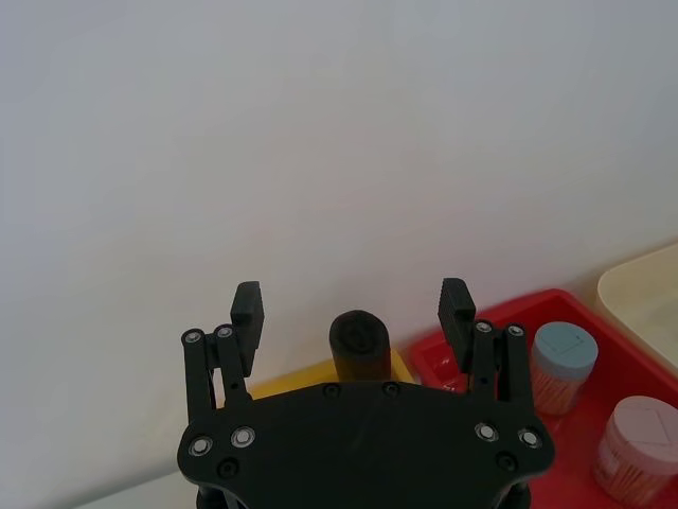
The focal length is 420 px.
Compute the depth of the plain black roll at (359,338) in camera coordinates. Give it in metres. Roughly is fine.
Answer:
That's 0.30 m.
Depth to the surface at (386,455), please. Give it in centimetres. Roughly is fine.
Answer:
Close to 11 cm.
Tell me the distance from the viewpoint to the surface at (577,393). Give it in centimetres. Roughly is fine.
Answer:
Approximately 38 cm.
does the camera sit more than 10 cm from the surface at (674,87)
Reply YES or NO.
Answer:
YES
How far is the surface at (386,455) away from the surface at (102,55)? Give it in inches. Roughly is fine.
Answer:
Just about 9 in.
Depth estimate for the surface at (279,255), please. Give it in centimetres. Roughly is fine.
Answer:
About 31 cm.
